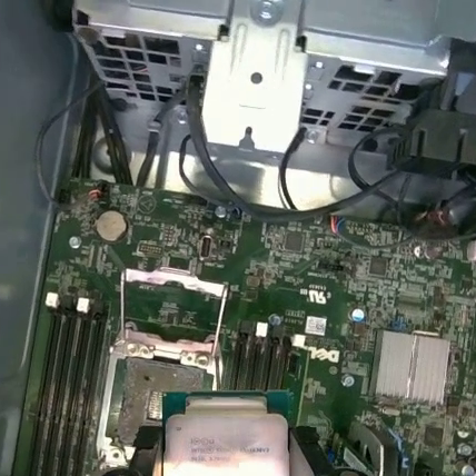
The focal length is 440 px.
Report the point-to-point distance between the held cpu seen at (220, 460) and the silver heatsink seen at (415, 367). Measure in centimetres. The distance is about 18.6cm.
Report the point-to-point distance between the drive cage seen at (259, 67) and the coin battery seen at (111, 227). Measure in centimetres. The distance is about 13.7cm.
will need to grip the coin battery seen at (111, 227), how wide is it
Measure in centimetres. Best guess: 2.1cm.
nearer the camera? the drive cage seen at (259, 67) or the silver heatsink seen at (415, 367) The drive cage, by the look of it.
